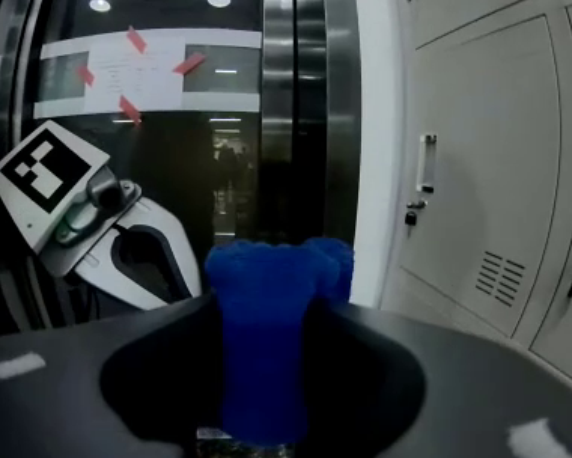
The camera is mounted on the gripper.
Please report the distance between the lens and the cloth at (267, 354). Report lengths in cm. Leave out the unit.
9.2
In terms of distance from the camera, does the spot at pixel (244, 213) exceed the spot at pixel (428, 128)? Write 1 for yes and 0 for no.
1
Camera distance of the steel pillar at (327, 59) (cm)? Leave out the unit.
35.4
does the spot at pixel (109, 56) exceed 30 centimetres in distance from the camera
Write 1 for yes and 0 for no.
1
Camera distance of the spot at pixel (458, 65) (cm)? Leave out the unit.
26.4
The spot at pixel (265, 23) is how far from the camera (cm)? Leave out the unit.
45.9
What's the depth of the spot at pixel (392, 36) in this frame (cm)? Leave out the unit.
36.3
